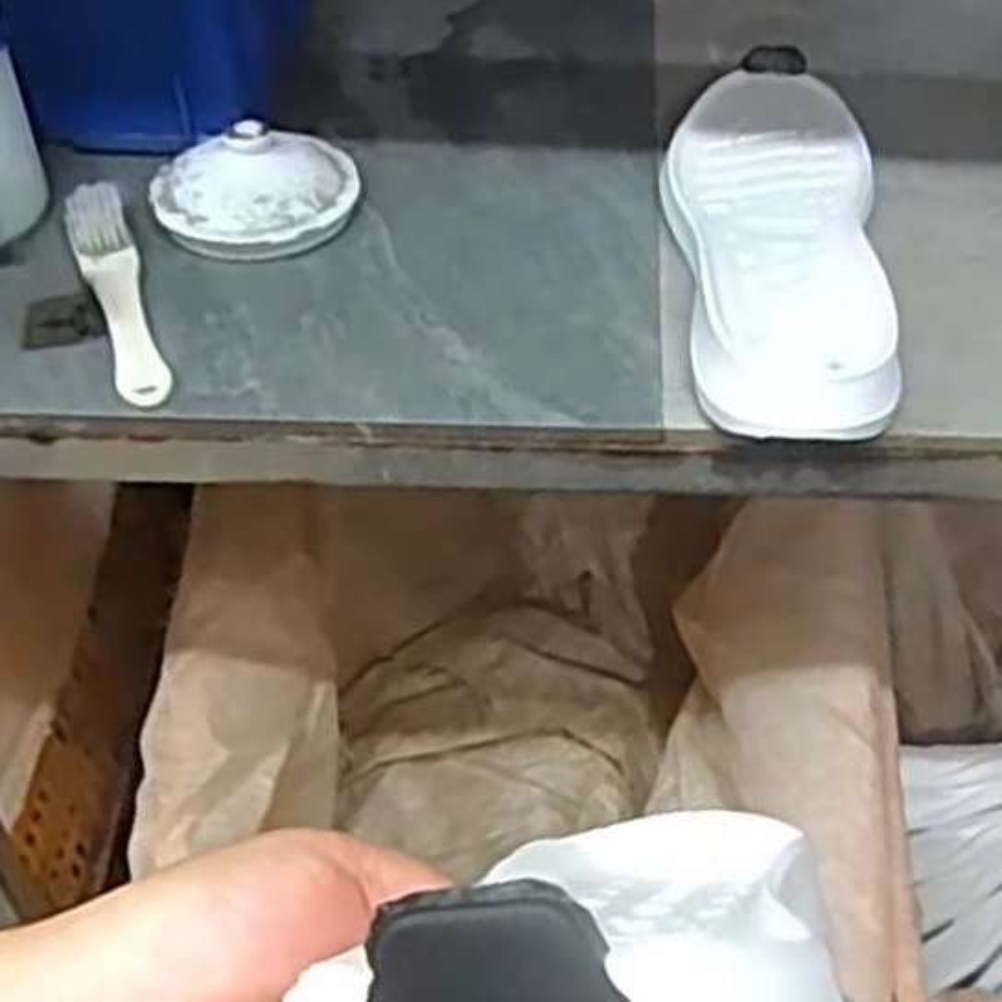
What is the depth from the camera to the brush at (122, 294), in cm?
64.7
